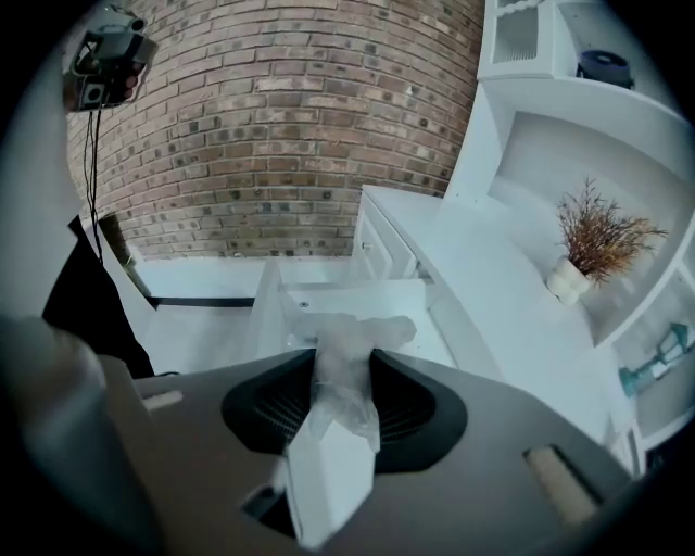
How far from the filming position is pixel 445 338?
269 mm

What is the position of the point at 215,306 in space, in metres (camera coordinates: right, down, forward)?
(-0.909, 0.227, 0.932)

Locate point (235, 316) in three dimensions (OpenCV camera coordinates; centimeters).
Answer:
(-73.1, 27.7, 91.9)

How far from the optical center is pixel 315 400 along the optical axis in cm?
9.0

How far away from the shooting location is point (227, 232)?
674mm

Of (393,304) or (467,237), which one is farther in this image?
(467,237)

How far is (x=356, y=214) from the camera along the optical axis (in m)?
0.743

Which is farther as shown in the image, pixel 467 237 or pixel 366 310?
pixel 467 237

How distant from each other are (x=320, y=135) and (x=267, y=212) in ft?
1.265

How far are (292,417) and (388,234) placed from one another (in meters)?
0.362

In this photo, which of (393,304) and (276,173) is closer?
(393,304)

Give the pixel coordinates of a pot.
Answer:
(567,282)

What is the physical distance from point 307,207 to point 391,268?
507 millimetres

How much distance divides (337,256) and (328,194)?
1.126 ft

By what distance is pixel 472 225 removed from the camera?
1.375 ft

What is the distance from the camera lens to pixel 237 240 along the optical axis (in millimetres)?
712

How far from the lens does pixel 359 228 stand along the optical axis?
588mm

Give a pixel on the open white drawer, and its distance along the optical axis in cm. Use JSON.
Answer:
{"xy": [364, 299], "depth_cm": 26.6}

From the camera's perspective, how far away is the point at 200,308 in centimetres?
89.9
